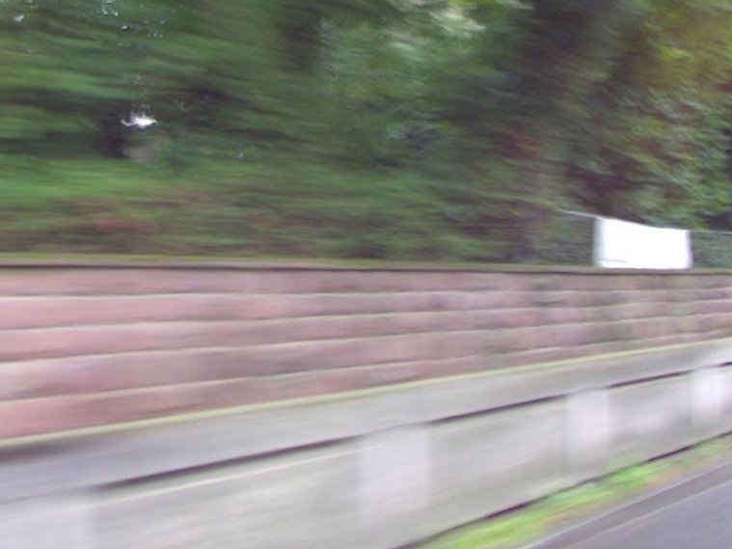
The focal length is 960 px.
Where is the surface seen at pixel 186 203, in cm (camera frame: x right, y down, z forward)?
(-132, -51, 689)

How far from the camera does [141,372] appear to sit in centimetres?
590

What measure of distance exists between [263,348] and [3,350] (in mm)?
2130

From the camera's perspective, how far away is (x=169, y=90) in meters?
7.24

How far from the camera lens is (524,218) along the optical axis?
10826 mm

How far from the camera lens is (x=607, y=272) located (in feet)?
37.5

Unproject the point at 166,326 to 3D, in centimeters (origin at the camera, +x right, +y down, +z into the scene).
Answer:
(-129, 32, 605)

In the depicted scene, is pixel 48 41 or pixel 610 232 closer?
pixel 48 41

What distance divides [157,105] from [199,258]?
1368 millimetres

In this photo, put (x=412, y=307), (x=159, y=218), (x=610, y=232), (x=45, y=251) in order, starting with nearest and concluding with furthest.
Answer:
(x=45, y=251)
(x=159, y=218)
(x=412, y=307)
(x=610, y=232)

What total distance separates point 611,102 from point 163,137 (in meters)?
8.21

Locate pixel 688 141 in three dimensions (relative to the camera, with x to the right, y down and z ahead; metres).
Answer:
(4.70, -1.92, 15.28)

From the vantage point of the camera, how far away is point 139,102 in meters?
7.04

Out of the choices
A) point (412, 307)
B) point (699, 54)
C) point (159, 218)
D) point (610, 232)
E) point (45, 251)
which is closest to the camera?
point (45, 251)

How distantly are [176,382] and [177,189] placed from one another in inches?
56.5

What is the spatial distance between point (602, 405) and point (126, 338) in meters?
3.10

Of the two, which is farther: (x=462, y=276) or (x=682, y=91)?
(x=682, y=91)

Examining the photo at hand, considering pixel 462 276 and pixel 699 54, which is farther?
pixel 699 54

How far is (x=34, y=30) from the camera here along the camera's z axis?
256 inches

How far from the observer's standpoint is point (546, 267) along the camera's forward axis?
403 inches

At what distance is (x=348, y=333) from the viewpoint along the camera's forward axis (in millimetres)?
7664

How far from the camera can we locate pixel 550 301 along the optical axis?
10382mm

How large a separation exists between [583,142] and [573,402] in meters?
6.96
